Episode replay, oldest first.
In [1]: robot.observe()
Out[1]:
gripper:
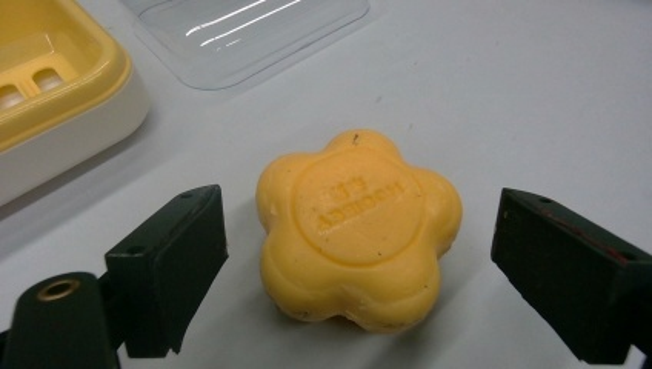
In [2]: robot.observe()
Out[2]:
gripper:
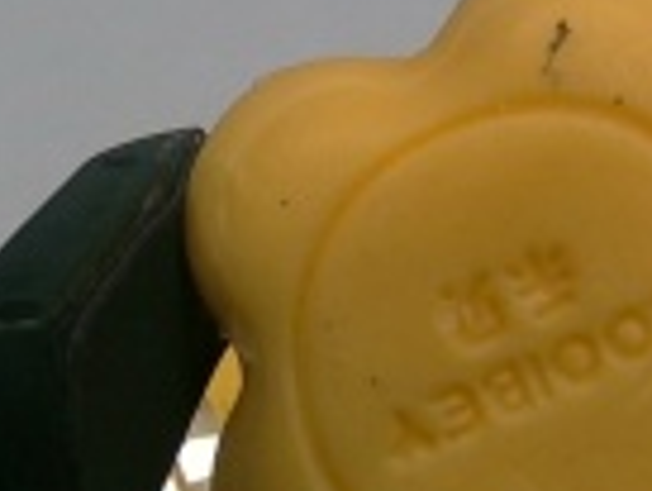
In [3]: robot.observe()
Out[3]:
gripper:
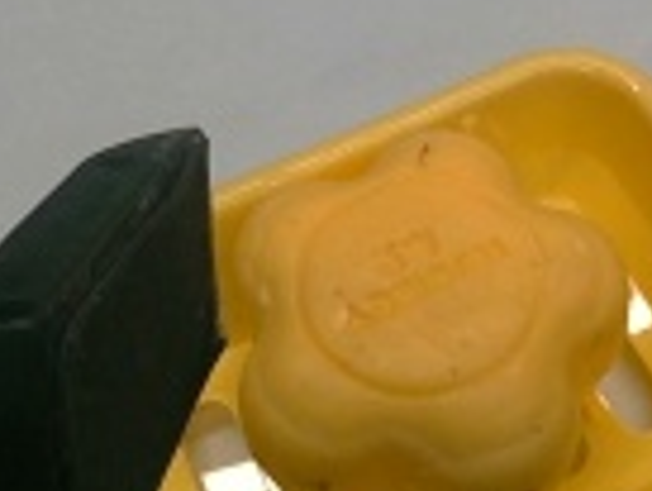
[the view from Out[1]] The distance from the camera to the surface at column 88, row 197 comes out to 13.9 cm.
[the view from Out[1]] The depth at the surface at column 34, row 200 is 12.8 cm.
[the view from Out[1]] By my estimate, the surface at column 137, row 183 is 15.6 cm from the camera.
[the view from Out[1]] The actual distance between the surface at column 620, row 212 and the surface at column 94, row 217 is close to 25.7 cm.
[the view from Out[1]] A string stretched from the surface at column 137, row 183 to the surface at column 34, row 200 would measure 3.8 cm.
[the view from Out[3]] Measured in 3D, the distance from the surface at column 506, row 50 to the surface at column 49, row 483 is 18.9 cm.
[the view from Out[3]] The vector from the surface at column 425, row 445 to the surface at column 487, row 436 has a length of 0.9 cm.
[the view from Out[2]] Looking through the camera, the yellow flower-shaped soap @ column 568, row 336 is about 7.5 cm away.
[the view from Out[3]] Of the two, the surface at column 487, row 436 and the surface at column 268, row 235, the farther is the surface at column 268, row 235.
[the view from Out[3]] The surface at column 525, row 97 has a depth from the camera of 19.1 cm.
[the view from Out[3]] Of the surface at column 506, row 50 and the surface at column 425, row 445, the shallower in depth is the surface at column 425, row 445.
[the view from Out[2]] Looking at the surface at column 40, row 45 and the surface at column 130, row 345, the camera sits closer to the surface at column 130, row 345.
